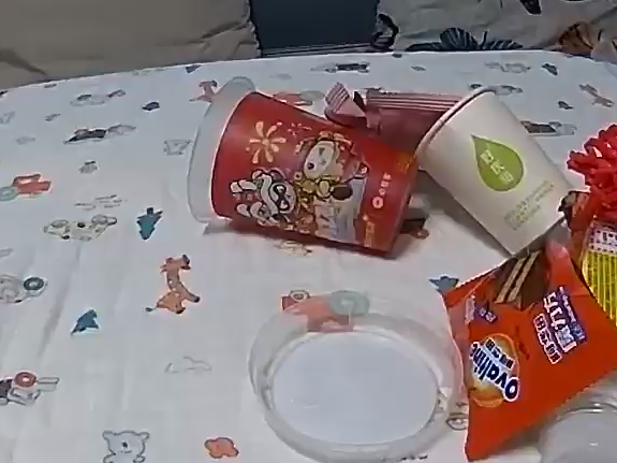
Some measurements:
Operator: Turned a quarter turn counterclockwise, would the red printed cup at (273,167) sit above the white paper cup at (475,152) in the picture?
Robot: No
Operator: A cursor meant for the red printed cup at (273,167) was placed on the white paper cup at (475,152) by mistake. Which direction, as seen in this photo, corrects it: left or right?
Robot: Left
